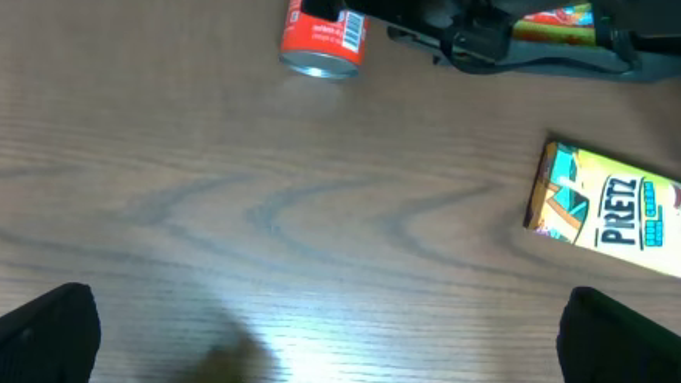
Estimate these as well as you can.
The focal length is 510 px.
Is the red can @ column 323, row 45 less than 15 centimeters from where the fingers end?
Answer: no
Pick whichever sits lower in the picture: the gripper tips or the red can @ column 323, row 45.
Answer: the gripper tips
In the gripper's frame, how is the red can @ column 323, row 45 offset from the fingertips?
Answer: left: 0.2 centimeters, then down: 3.7 centimeters, then forward: 30.4 centimeters
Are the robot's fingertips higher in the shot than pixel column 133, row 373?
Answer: yes
